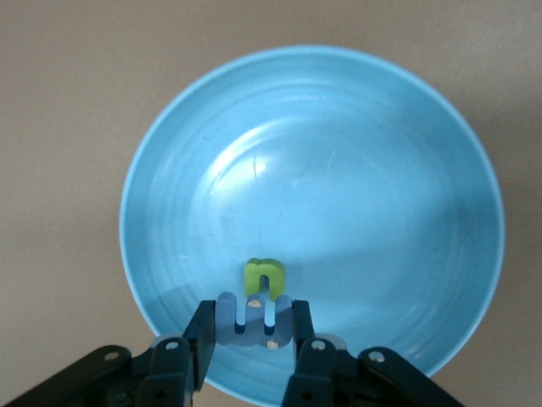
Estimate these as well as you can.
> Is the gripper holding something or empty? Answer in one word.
Holding
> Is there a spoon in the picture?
No, there's no spoon.
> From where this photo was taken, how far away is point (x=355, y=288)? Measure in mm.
Roughly 195 millimetres
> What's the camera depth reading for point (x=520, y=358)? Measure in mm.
Roughly 199 millimetres
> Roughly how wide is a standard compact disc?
A standard compact disc is 12 centimetres across.
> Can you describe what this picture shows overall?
A round, light blue dish sits on a plain brownish-beige surface. A black gripper reaches in from the bottom edge with a blue letter-shaped piece between its fingers. A small green letter-shaped piece is just beyond it.
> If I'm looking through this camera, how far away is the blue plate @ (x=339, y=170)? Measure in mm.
Roughly 183 millimetres
